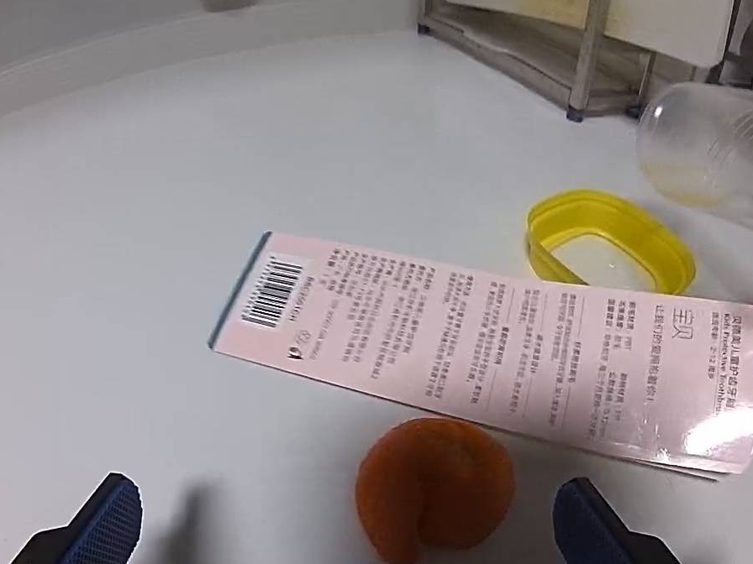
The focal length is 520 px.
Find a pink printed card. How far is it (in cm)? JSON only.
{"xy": [489, 346], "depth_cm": 16.1}
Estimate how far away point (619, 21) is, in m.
0.251
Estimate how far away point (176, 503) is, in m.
0.137
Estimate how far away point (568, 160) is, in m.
0.275
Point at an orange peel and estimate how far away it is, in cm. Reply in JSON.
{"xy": [434, 496], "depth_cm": 12.2}
